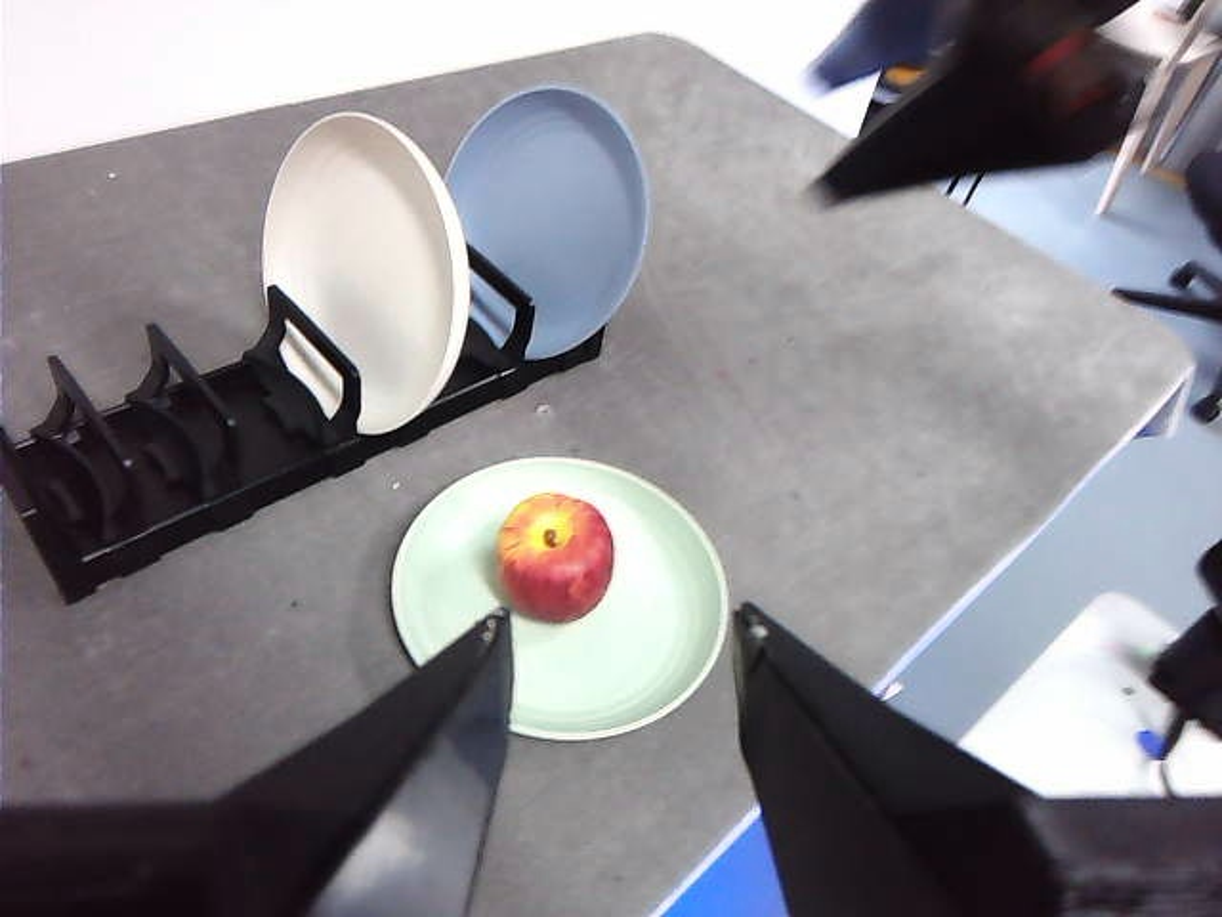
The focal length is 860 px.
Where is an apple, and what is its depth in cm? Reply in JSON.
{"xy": [558, 558], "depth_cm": 48.6}
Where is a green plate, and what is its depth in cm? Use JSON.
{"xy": [652, 669], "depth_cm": 51.3}
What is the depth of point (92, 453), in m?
0.541
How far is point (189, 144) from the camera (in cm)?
82.4
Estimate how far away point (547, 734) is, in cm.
46.8
